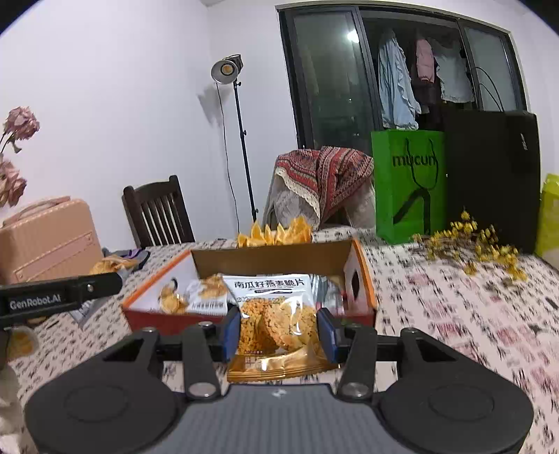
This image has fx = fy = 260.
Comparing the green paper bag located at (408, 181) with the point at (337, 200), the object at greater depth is the point at (337, 200).
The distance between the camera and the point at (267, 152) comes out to 1.79 m.
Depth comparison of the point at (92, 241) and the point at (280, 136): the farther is the point at (280, 136).
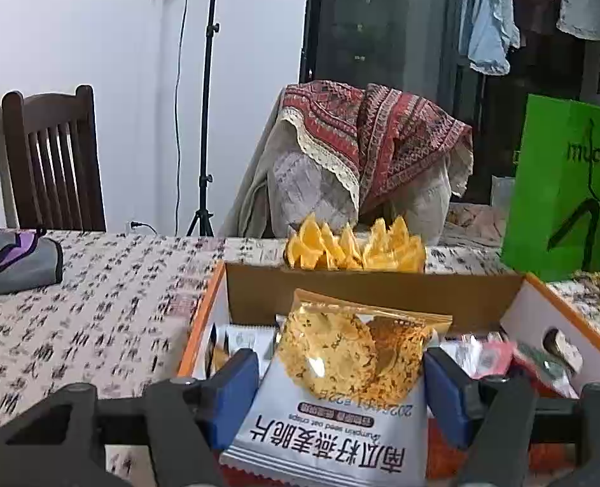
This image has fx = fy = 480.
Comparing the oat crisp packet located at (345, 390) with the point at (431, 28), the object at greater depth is the point at (431, 28).
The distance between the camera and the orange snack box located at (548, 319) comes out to 0.41 m.
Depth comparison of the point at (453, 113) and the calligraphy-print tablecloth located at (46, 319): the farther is the point at (453, 113).
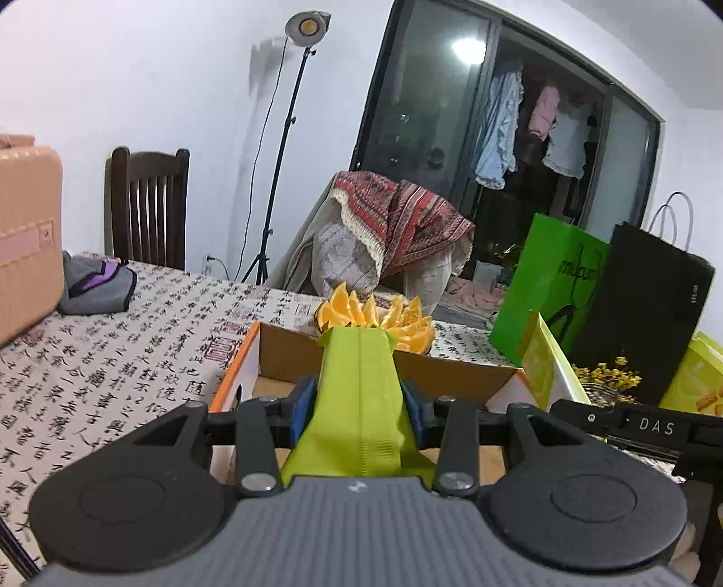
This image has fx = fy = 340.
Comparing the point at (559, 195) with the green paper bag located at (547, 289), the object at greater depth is the point at (559, 195).
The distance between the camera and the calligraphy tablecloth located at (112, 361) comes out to 0.31 m.
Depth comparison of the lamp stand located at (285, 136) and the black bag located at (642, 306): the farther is the lamp stand.
